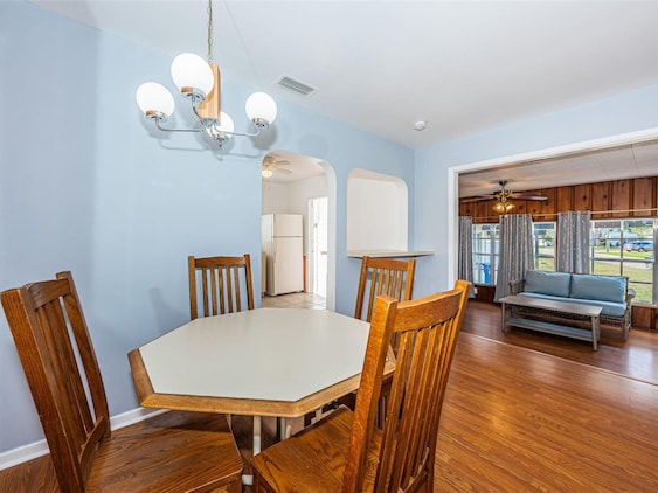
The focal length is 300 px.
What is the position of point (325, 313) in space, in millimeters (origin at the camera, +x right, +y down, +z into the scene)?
(-22, 403, 1783)

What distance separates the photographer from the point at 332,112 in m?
2.71

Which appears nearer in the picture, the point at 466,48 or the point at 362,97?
the point at 466,48

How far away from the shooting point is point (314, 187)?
230 inches

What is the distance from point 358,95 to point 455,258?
2041mm

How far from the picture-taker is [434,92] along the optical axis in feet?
7.69

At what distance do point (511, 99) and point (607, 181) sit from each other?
4034mm

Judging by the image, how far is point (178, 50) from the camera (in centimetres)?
191

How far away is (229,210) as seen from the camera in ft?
7.26

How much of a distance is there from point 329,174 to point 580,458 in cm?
267

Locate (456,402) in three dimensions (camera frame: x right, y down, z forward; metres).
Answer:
(0.96, 1.18, 2.24)

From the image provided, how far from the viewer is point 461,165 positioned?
3254 mm

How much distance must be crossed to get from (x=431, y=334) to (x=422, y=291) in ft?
10.1

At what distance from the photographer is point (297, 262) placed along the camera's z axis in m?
6.01

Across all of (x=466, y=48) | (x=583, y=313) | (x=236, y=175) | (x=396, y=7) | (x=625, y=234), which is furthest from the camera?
(x=625, y=234)

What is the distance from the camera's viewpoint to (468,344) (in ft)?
11.6

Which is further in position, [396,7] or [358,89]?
[358,89]

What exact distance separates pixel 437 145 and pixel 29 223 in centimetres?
357

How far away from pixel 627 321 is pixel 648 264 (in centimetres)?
150

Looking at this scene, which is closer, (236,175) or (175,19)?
(175,19)

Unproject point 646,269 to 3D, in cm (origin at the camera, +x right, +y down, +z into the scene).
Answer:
(507, 36, 475)

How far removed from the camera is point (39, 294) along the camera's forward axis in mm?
843

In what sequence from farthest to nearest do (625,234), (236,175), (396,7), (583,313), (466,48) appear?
1. (625,234)
2. (583,313)
3. (236,175)
4. (466,48)
5. (396,7)
